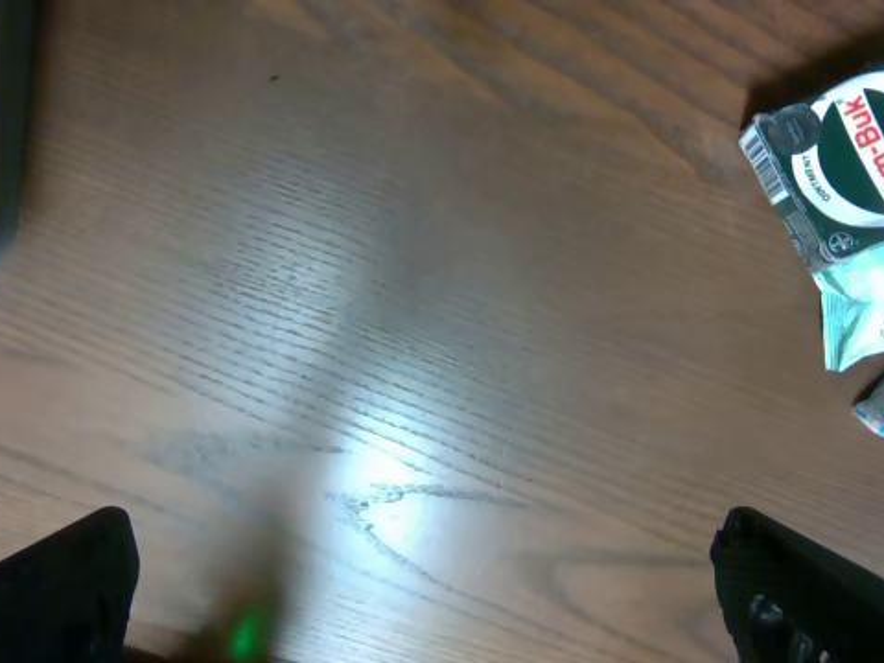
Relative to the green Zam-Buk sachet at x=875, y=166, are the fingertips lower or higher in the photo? In the photo, the fingertips appear lower than the green Zam-Buk sachet at x=875, y=166.
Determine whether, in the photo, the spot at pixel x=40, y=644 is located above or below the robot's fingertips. In the photo, the spot at pixel x=40, y=644 is below the robot's fingertips.
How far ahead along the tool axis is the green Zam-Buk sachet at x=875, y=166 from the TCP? 148 millimeters forward.
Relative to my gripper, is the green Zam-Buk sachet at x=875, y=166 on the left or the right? Looks like right.
